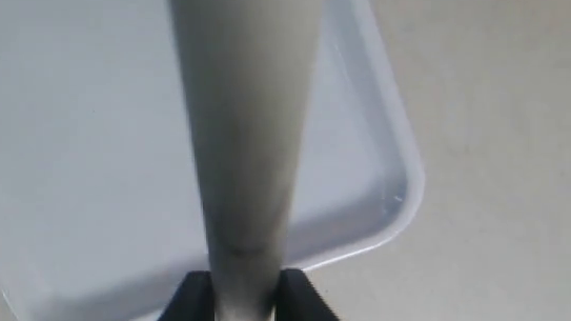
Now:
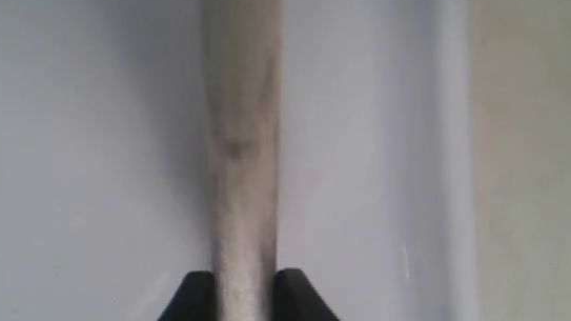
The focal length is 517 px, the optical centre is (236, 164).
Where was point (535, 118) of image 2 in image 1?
out of view
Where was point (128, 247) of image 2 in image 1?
[188, 125]
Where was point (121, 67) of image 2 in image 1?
[154, 13]
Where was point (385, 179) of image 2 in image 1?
[333, 37]
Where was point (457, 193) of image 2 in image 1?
[382, 33]
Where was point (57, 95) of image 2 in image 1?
[122, 41]
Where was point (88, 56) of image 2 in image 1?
[133, 12]
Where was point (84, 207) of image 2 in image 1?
[155, 106]
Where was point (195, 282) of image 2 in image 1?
on the gripper
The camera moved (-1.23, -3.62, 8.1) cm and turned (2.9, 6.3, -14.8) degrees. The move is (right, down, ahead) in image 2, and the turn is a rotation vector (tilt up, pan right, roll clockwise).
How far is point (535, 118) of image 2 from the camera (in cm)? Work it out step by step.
In image 1: out of view, so can't triangulate
Depth by eye ≈ 13.4 cm
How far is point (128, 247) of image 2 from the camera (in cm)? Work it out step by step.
In image 1: (188, 125)
Lens distortion: small
With the camera's turn undone = (188, 125) rotated by (-2.9, -6.3, 14.8) degrees = (139, 132)
Shift in y = 132 - 247 = -115 px
Pixels from centre = 132 - 164 = -32 px
Depth = (focal length · move down - pixels from centre · move ahead) / shift = (517 · (-3.62) - (-32) · 8.1) / (-115) = (-1871.54 - (-259.2)) / (-115) = -1612.34 / (-115) = 14.0 cm
